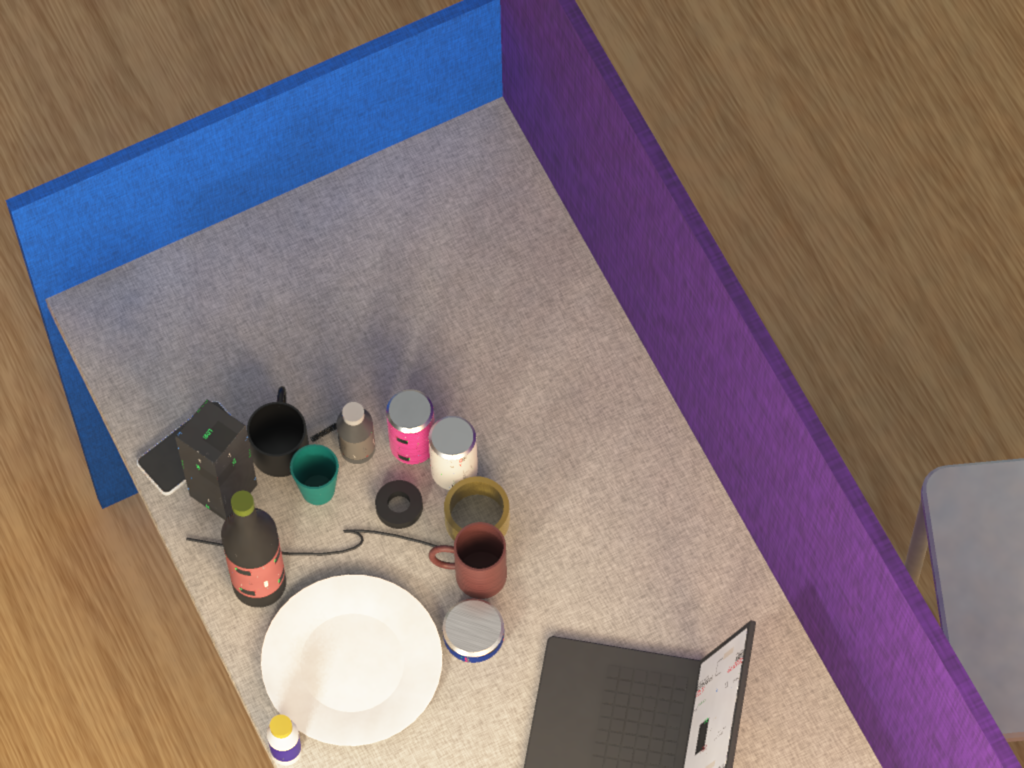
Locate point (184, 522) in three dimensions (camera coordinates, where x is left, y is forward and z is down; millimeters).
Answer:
(461, 5019, 195)

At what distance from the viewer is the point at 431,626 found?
493.5 centimetres

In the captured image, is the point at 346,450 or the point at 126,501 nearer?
the point at 346,450

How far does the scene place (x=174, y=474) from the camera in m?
5.040

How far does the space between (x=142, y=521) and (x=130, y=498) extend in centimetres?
4.6

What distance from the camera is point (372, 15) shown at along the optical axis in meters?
6.269

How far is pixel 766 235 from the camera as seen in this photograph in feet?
19.966

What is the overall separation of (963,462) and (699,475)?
997 millimetres

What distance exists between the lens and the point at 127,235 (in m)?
5.114

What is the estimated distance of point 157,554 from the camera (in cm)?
585.9

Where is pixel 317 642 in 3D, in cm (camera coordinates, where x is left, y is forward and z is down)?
(27.0, 493.9, 35.8)

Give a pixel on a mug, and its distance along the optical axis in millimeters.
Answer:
(276, 435), 5067 millimeters

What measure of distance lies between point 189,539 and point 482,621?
1.428 ft

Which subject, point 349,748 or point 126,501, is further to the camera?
point 126,501

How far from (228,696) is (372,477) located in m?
0.846

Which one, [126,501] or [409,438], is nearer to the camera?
[409,438]

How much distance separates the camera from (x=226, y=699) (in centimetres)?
575.5

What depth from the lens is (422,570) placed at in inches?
196.29
